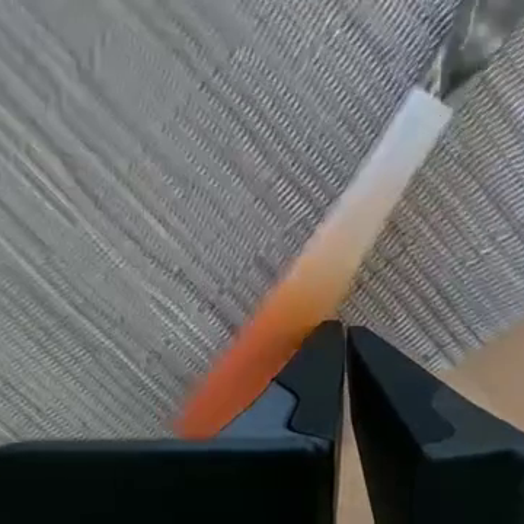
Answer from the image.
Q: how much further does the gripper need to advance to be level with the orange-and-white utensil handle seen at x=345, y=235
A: 6 millimetres
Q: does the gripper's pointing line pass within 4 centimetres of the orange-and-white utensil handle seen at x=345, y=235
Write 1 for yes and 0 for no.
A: 1
